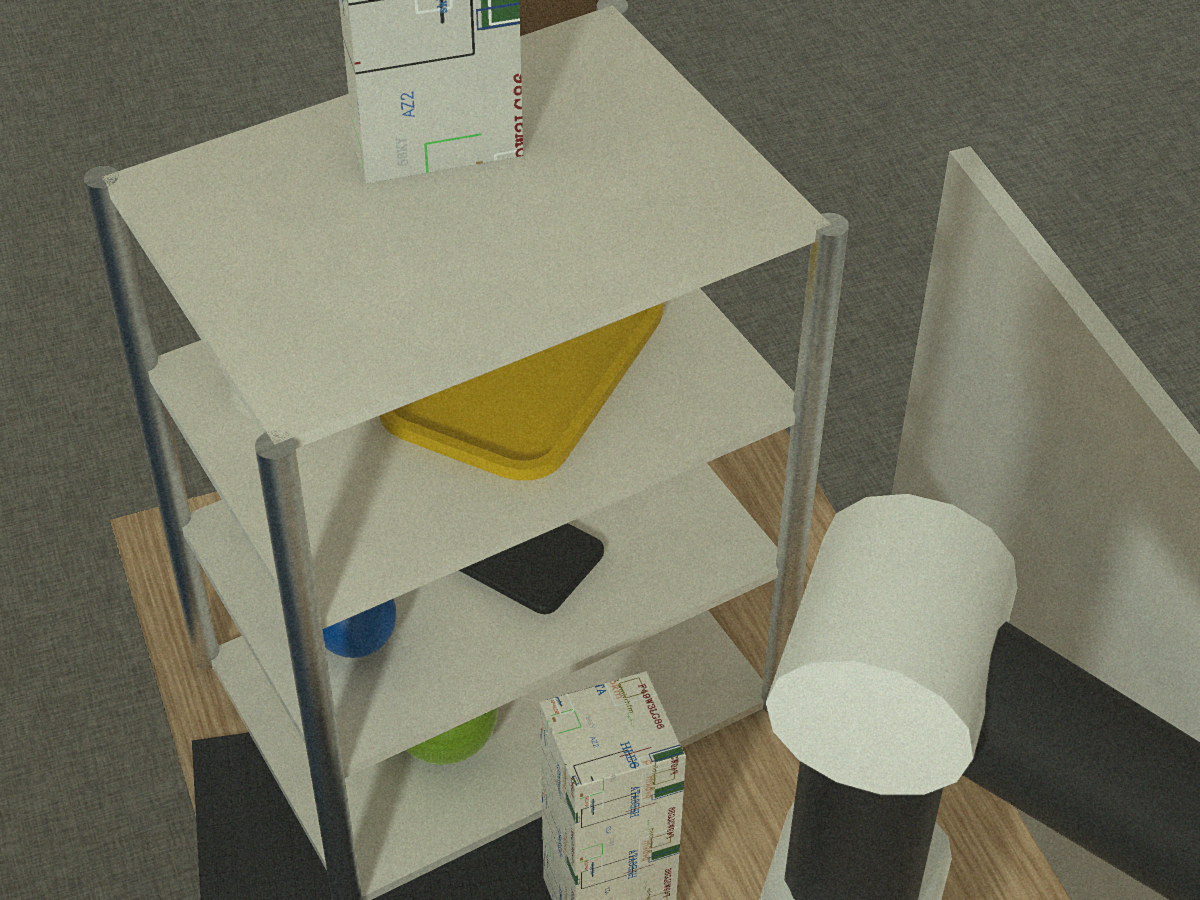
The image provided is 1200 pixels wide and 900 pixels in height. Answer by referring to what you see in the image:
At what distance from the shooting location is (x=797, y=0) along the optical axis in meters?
3.351

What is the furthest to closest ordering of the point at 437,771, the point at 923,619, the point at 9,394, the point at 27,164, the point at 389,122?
1. the point at 27,164
2. the point at 9,394
3. the point at 437,771
4. the point at 389,122
5. the point at 923,619

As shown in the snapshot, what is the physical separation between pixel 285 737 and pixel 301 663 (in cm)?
32.8

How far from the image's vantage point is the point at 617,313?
3.761ft

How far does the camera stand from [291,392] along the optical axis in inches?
43.21

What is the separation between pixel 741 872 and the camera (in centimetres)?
144.5

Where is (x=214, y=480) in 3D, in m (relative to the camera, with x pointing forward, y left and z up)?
(1.262, 0.238, -0.019)

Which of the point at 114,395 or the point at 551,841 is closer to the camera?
the point at 551,841

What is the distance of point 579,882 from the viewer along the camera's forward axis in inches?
51.96

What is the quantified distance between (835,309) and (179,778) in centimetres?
132.5

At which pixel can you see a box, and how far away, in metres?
(611, 793), 1.257 metres

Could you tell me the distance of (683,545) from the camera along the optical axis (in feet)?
4.696

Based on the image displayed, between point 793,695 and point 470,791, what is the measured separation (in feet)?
1.637

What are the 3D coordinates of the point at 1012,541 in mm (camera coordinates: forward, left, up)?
(1820, -367, -81)

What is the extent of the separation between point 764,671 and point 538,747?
17.5 cm

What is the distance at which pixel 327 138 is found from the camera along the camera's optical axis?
1.245 meters

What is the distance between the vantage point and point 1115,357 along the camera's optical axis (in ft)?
5.148
